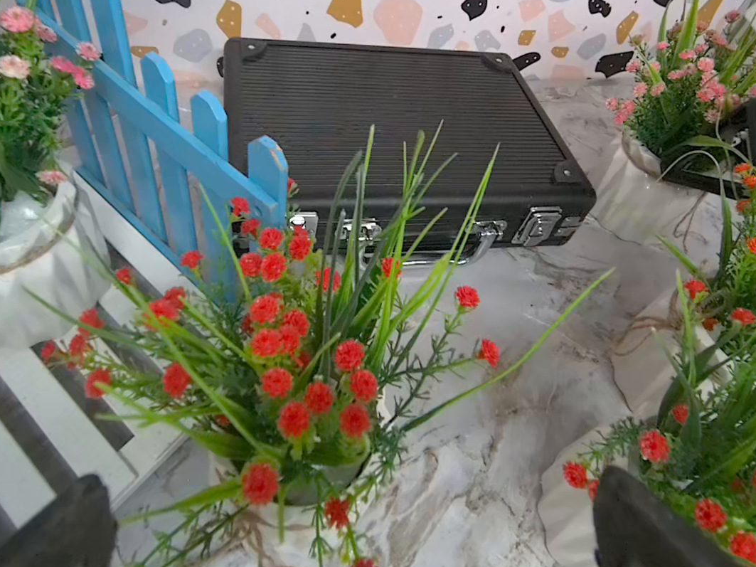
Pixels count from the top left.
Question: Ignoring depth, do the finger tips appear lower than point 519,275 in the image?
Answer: yes

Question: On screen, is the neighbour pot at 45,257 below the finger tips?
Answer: no

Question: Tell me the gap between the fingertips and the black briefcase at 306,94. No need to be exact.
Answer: 34 centimetres

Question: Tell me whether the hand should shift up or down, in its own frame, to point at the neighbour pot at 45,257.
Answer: down

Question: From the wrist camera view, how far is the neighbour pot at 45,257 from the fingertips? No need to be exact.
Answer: 22 centimetres

